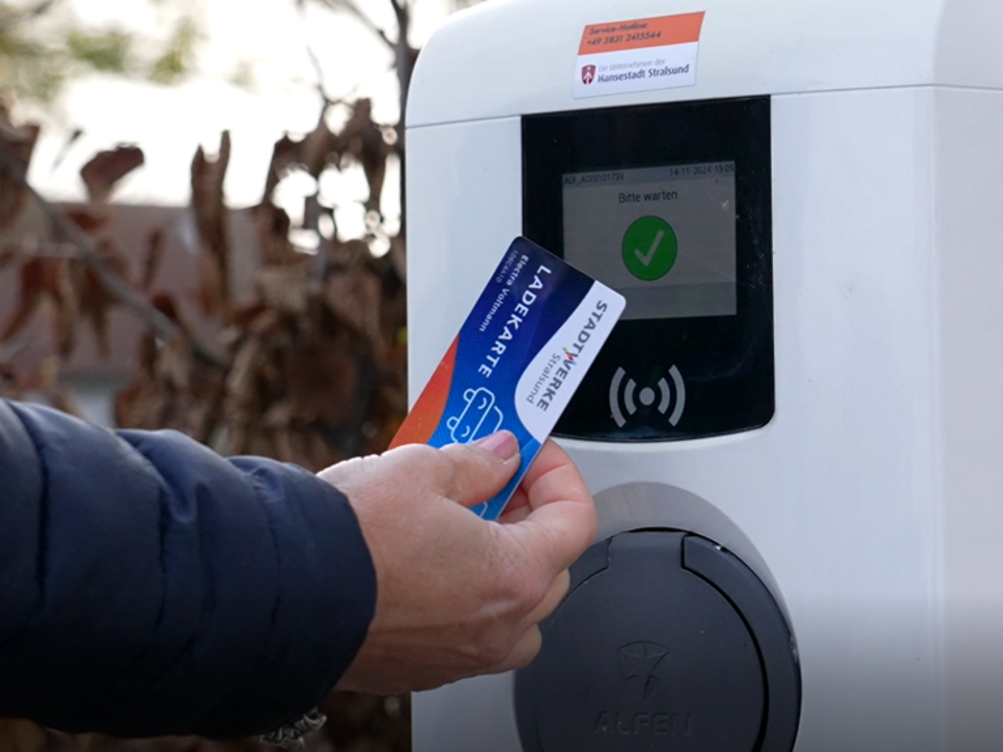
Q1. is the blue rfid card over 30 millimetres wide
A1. Yes.

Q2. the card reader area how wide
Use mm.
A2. 84 millimetres.

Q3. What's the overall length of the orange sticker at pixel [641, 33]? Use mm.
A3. 44 millimetres.

